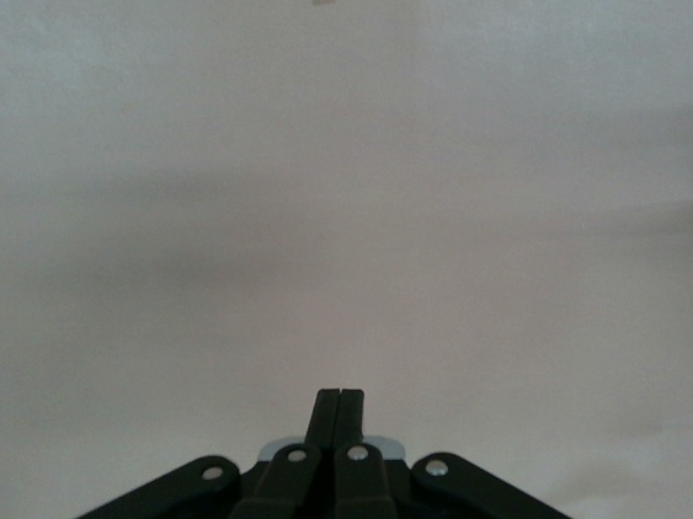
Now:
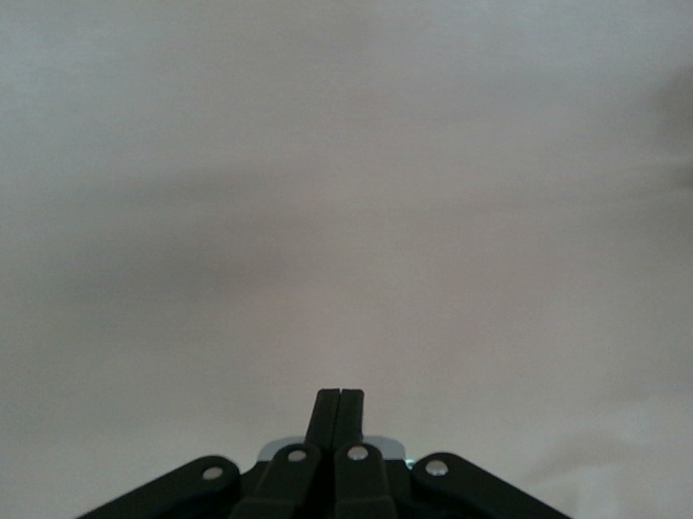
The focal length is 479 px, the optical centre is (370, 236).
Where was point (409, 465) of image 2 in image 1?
on the gripper
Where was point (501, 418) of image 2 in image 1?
[514, 443]
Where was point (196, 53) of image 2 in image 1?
[245, 63]
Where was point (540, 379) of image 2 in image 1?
[556, 406]
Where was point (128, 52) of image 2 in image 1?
[179, 57]
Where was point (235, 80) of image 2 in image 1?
[281, 92]
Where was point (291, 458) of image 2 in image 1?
on the gripper
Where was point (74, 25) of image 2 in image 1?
[129, 28]
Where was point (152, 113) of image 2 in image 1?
[196, 118]
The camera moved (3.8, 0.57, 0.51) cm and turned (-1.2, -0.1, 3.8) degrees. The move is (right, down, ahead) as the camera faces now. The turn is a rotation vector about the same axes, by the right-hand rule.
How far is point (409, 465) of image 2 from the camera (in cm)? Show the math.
Match in image 1: it moves with the camera, so can't triangulate
Depth: about 12.0 cm
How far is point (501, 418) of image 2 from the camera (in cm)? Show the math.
Match in image 1: (514, 443)
Lens distortion: small
With the camera's turn undone = (514, 443) rotated by (1.2, 0.1, -3.8) degrees = (527, 421)
Disparity in x = 527 - 501 = 26 px
Pixels from centre = 527 - 370 = 157 px
Depth = (focal length * move right - pixels from centre * move ahead) / disparity = (479 * 3.8 - 157 * 0.51) / 26 = (1820.2 - 80.07) / 26 = 1740.13 / 26 = 66.9 cm
